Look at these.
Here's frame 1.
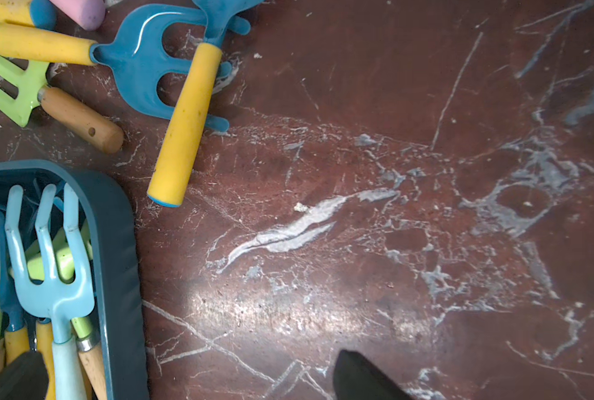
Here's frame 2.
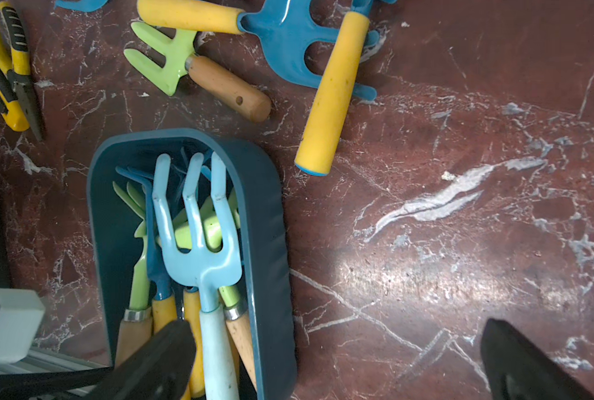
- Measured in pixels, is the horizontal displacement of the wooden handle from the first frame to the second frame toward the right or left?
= right
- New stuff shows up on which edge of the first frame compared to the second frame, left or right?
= right
